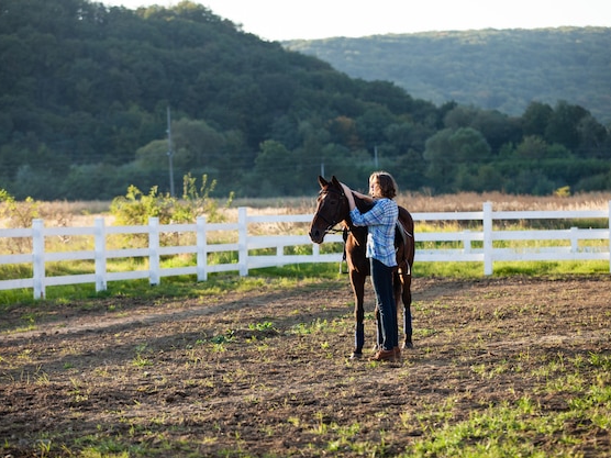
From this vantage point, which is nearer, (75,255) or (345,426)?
(345,426)

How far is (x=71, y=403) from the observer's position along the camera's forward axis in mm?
13602

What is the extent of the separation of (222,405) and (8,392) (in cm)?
243

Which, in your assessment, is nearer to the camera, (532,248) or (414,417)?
(414,417)

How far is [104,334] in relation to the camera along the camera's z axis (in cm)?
2155

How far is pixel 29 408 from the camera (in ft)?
44.1

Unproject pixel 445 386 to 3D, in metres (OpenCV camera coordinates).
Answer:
(1.14, 1.28, 13.90)

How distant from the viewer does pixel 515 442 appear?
422 inches

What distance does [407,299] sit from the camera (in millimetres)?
18151

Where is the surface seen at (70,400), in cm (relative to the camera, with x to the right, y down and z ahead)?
(-190, 139, 1386)

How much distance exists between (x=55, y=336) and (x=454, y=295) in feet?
25.9

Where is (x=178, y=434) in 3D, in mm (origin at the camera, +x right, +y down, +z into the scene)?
(-860, 1392, 11593)

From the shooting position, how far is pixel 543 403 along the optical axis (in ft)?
41.1

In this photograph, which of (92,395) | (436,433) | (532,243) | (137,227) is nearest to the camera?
(436,433)

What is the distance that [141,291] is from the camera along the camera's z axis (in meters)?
30.6

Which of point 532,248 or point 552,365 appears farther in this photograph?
point 532,248

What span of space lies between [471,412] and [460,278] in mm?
20884

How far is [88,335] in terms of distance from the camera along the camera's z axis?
21510mm

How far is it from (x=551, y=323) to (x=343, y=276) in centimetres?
1398

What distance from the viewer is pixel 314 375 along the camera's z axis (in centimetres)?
1515

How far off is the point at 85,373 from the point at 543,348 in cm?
449

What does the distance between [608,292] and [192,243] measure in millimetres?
15370

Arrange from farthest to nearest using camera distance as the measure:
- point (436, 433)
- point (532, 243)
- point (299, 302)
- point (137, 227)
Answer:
point (532, 243) > point (137, 227) > point (299, 302) > point (436, 433)
